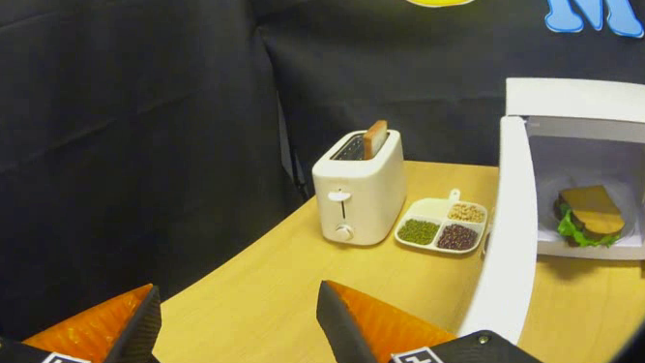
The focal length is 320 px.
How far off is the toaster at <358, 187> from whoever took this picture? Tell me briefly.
That's 49.2 centimeters.
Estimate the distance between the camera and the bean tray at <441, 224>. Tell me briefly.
About 55.2 centimeters from the camera.
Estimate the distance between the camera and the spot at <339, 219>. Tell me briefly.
The spot at <339, 219> sits about 53.3 centimeters away.
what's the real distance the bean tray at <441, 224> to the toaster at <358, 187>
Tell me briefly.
About 19.3 centimeters, straight-line.
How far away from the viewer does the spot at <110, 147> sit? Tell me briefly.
Depth: 61.4 centimeters.
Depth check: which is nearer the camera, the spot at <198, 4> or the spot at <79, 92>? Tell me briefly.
The spot at <79, 92>, it seems.
